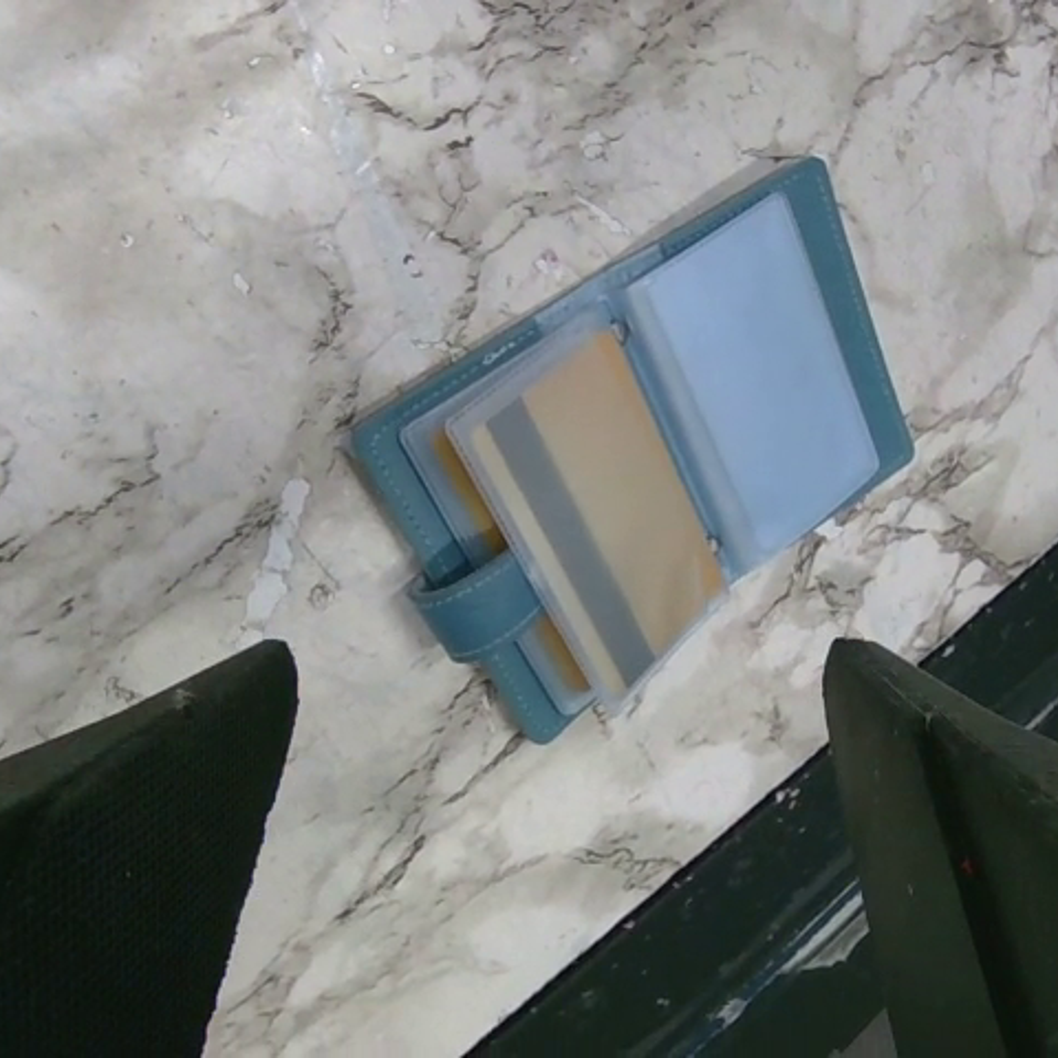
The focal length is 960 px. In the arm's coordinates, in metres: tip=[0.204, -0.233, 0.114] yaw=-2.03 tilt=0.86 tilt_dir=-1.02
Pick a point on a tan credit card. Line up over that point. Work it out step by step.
Tan credit card: at (567, 452)
Going straight down, the gripper lands at: (350, 554)
Offset right in the image ≈ 0.050 m
Offset up in the image ≈ 0.025 m
Image right, in the arm's axes = (cos(yaw), sin(yaw)) = (cos(-2.03), sin(-2.03)) = (-0.443, -0.896)
Image up, in the arm's axes = (-sin(yaw), cos(yaw)) = (0.896, -0.443)
Move = offset right * image right + offset up * image up = 0.050 * (-0.443, -0.896) + 0.025 * (0.896, -0.443) = (0.000, -0.056) m
Target = tip + move = (0.204, -0.233) + (0.000, -0.056) = (0.204, -0.289) m
Length of the move = sqrt(0.000^2 + (-0.056)^2) = 0.056 m
Already lined up (within 0.02 m)? 0.056 >= 0.02, so no
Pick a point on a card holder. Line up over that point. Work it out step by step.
Card holder: at (730, 307)
Going straight down, the gripper lands at: (350, 554)
Offset right in the image ≈ 0.106 m
Offset up in the image ≈ 0.063 m
Image right, in the arm's axes = (cos(yaw), sin(yaw)) = (cos(-2.03), sin(-2.03)) = (-0.443, -0.896)
Image up, in the arm's axes = (-sin(yaw), cos(yaw)) = (0.896, -0.443)
Move = offset right * image right + offset up * image up = 0.106 * (-0.443, -0.896) + 0.063 * (0.896, -0.443) = (0.009, -0.123) m
Target = tip + move = (0.204, -0.233) + (0.009, -0.123) = (0.213, -0.356) m
Length of the move = sqrt(0.009^2 + (-0.123)^2) = 0.123 m
Already lined up (within 0.02 m)? 0.123 >= 0.02, so no
